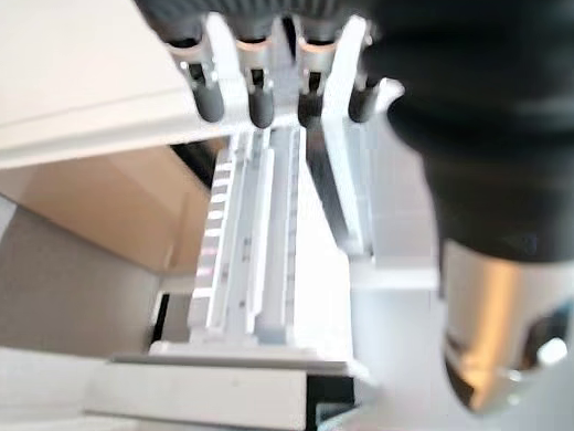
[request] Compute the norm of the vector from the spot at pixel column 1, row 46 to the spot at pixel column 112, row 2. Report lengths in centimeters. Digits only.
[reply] 17.2
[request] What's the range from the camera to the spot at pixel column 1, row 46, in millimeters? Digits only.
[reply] 390
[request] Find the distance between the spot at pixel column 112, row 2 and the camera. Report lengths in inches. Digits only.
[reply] 12.5
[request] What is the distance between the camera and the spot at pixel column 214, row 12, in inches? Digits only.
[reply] 3.3
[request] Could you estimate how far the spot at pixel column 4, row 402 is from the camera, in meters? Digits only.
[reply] 0.739
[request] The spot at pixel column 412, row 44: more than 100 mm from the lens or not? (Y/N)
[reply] N
